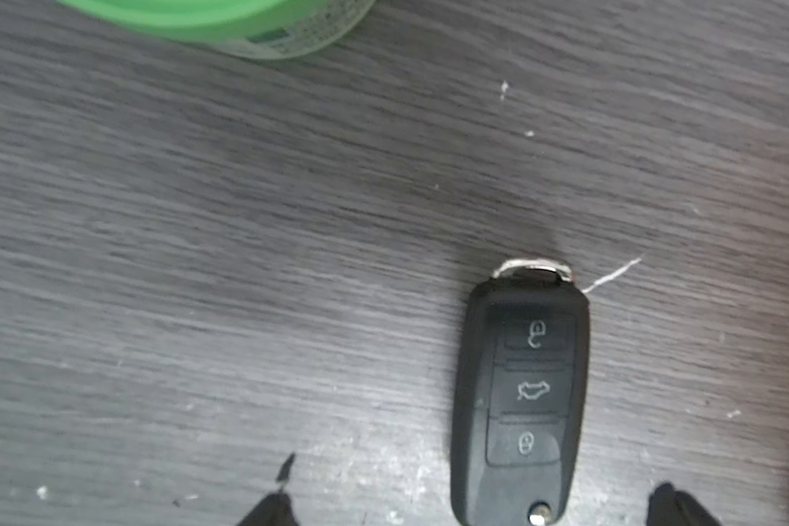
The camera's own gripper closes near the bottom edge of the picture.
**Question:** What's the fingertip-to-target distance if the target is the black car key?
A: 7cm B: 12cm C: 4cm
**Answer:** C

